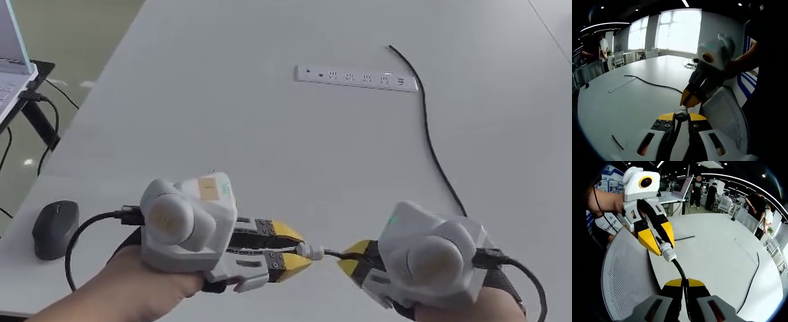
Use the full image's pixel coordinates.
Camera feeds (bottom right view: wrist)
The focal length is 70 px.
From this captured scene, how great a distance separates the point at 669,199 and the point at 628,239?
0.46m

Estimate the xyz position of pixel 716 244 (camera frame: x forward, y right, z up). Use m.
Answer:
(0.394, 0.203, 0.002)

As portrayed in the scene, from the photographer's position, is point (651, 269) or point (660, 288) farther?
point (651, 269)

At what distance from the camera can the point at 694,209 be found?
9.990ft

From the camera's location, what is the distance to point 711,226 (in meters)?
0.53

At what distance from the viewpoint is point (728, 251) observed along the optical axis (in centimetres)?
35.6

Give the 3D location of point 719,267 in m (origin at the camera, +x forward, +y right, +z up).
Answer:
(0.286, 0.167, -0.107)

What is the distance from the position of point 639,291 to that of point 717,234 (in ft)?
1.79

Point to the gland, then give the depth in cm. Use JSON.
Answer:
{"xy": [667, 251], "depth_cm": 10.3}

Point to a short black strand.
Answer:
(683, 238)

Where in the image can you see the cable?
(679, 267)

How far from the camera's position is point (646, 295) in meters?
0.17

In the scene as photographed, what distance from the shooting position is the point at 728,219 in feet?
2.42

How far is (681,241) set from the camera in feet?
1.25

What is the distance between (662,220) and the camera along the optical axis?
0.12 meters

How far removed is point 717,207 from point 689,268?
118.02 inches

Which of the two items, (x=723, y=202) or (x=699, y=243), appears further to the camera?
(x=723, y=202)

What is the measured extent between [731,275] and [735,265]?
7.5 centimetres

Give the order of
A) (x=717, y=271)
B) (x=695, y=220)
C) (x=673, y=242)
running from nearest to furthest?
(x=673, y=242) < (x=717, y=271) < (x=695, y=220)

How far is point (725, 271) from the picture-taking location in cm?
27.2
